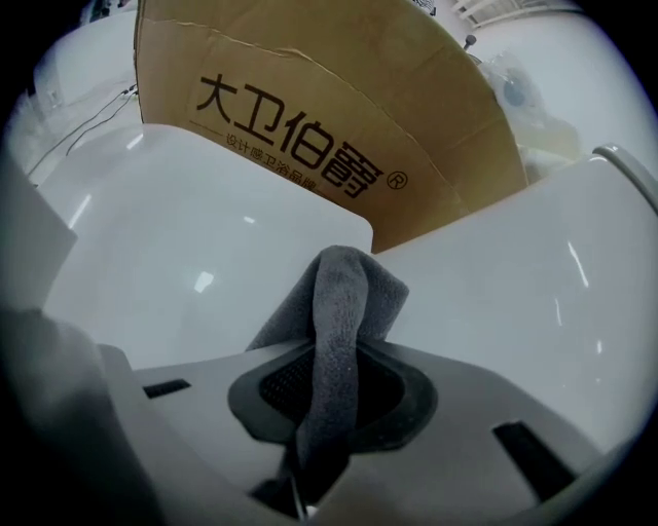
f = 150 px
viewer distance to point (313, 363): 87 mm
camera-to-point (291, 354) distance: 75 mm
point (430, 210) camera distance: 252 mm
